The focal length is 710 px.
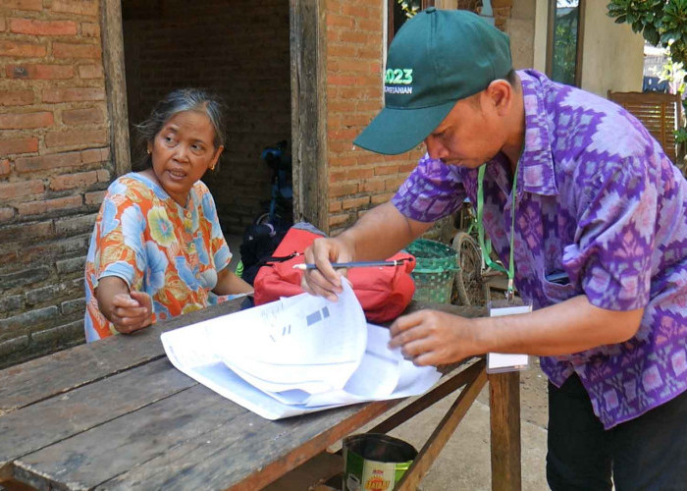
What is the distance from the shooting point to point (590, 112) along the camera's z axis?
1488mm

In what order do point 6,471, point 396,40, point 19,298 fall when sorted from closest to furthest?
point 6,471 → point 396,40 → point 19,298

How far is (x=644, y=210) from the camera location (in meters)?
1.36

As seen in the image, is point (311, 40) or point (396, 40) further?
point (311, 40)

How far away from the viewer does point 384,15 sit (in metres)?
5.00

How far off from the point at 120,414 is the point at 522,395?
2970mm

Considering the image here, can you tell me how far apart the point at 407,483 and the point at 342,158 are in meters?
3.13

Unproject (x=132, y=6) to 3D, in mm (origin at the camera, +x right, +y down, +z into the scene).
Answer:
(-2393, -2704, 8086)

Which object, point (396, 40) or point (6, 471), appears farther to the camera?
point (396, 40)

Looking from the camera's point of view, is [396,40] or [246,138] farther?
[246,138]

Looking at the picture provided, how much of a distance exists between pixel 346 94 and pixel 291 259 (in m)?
2.81

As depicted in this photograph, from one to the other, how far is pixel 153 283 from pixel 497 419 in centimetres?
117

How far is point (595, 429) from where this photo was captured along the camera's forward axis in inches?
75.2

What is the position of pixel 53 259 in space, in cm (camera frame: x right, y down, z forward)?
(-135, 7, 332)

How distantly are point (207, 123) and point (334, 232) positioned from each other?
2277mm

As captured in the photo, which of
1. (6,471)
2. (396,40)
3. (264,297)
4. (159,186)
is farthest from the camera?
(159,186)

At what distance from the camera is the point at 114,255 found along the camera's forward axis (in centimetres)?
214

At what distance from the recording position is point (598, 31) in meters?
9.36

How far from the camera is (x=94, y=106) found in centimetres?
339

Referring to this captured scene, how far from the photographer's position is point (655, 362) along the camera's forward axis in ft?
5.24

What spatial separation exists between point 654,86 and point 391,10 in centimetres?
1191

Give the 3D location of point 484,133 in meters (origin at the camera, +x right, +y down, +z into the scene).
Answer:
(0.30, -0.24, 1.51)

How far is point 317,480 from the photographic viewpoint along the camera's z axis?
89.7 inches
